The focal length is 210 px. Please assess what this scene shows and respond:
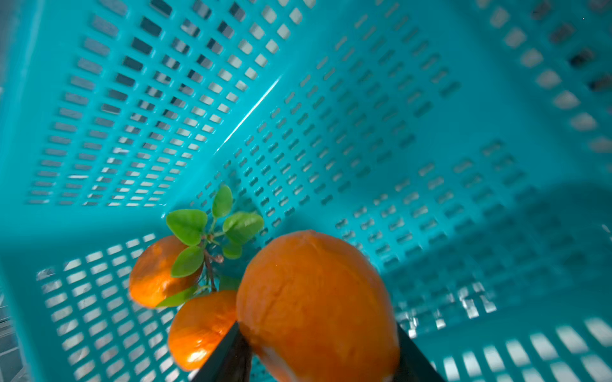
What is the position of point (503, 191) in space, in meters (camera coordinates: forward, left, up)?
(0.117, -0.106, 0.003)

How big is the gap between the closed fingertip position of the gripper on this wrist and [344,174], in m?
0.094

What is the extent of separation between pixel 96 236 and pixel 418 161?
27.8 centimetres

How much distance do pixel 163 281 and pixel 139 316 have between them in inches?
2.39

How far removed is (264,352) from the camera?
0.069m

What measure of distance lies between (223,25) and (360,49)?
0.090 meters

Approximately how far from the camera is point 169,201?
234 mm

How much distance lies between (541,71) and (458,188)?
64 mm

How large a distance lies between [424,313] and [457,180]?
0.267 ft

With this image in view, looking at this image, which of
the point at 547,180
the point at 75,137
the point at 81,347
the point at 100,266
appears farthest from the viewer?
the point at 100,266

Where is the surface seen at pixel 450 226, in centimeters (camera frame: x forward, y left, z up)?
(12.9, -8.5, -1.6)

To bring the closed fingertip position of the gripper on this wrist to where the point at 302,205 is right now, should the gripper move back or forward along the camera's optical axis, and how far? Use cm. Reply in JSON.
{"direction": "forward", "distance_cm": 7.8}

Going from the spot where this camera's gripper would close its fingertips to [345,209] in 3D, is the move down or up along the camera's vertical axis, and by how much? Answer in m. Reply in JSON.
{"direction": "up", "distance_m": 0.042}

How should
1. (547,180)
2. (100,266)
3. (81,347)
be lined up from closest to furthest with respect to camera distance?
(547,180) → (81,347) → (100,266)

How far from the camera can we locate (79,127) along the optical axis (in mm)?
136

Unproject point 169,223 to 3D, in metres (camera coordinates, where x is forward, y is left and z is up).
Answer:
(0.181, 0.117, -0.021)

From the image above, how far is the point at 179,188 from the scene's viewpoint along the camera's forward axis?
22.5 cm

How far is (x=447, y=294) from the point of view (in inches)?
5.20

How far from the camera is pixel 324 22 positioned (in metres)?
0.152

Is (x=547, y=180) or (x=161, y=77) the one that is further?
(x=161, y=77)

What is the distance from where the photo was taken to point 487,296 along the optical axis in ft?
0.404

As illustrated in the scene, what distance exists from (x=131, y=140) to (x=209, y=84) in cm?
7.3

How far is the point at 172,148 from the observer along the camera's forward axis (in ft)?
0.606

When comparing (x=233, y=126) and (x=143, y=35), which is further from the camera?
(x=233, y=126)

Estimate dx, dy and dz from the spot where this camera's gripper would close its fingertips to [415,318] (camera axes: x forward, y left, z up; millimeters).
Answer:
(46, -70, -24)

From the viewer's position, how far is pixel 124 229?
0.699 ft

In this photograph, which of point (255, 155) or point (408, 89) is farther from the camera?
point (255, 155)
